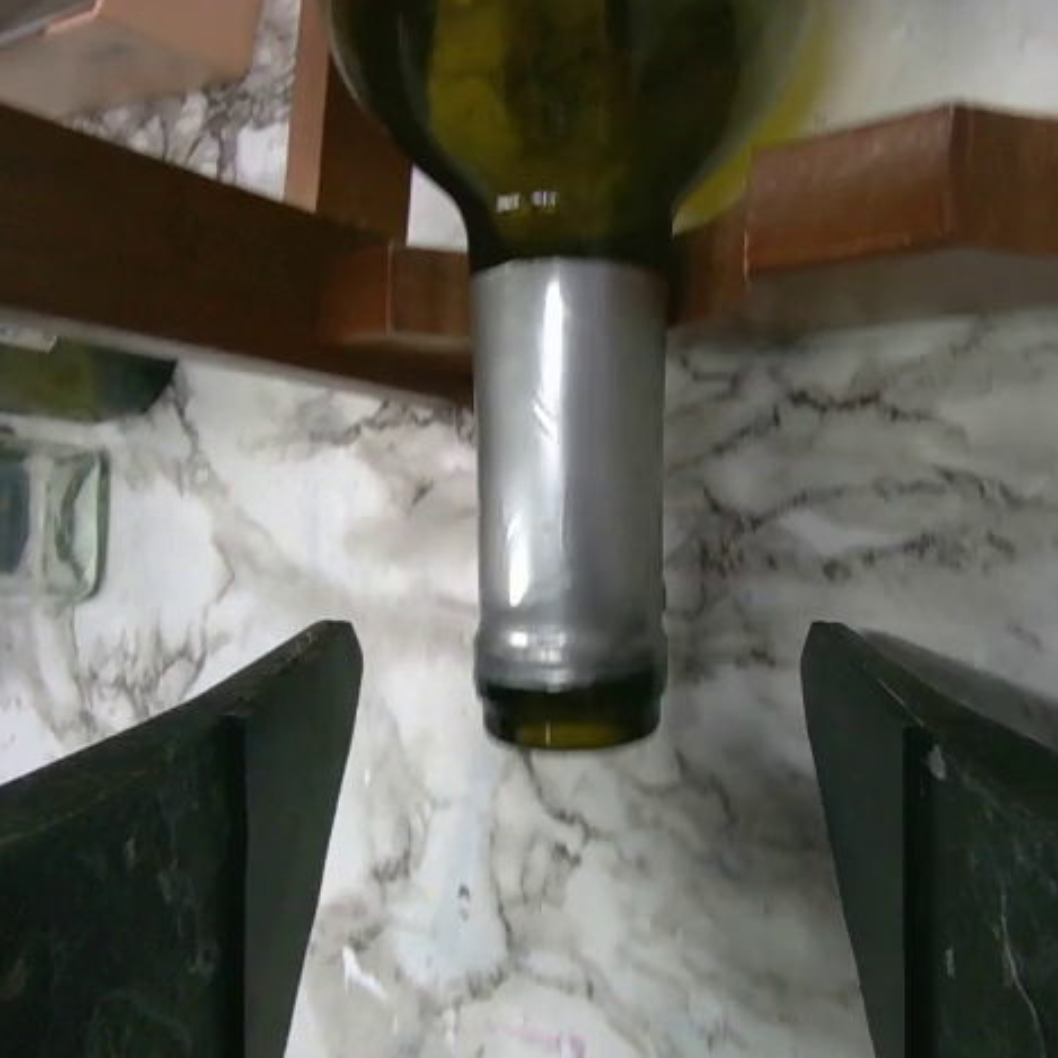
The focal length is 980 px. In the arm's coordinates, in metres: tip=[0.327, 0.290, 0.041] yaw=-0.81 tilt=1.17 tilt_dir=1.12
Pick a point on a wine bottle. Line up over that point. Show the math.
Wine bottle: at (562, 89)
Going straight down, the gripper lands at: (584, 647)
Error right in the picture ≈ 0.022 m, ignoring height (the point only appears left of the landing spot because of the viewpoint)
Error up in the picture ≈ 0.071 m
Picture right, in the arm's axes = (cos(yaw), sin(yaw)) = (cos(-0.81), sin(-0.81)) = (0.689, -0.724)
Picture up, in the arm's axes = (-sin(yaw), cos(yaw)) = (0.724, 0.689)
Move = error right * picture right + error up * picture up = 0.022 * (0.689, -0.724) + 0.071 * (0.724, 0.689) = (0.067, 0.033) m
New position = tip + move = (0.327, 0.290) + (0.067, 0.033) = (0.394, 0.323) m
Length of the move = sqrt(0.067^2 + 0.033^2) = 0.075 m
Lined up before the move (within 0.02 m)? 0.075 >= 0.02, so no
